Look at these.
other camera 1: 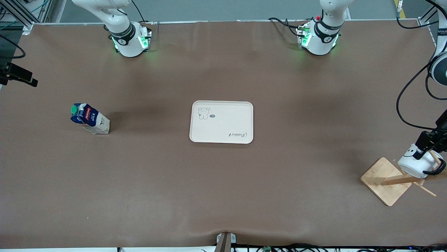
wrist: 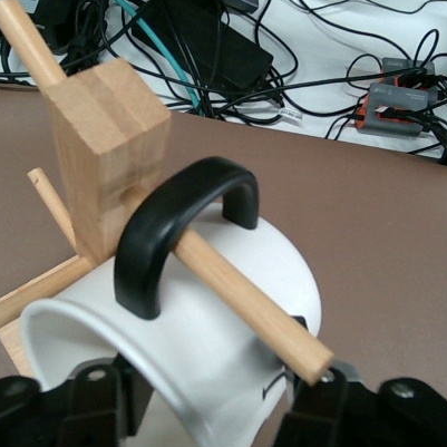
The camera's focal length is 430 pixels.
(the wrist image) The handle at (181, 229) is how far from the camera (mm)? 119 millimeters, roughly.
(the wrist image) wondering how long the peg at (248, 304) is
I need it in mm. Somewhere around 51 millimeters.
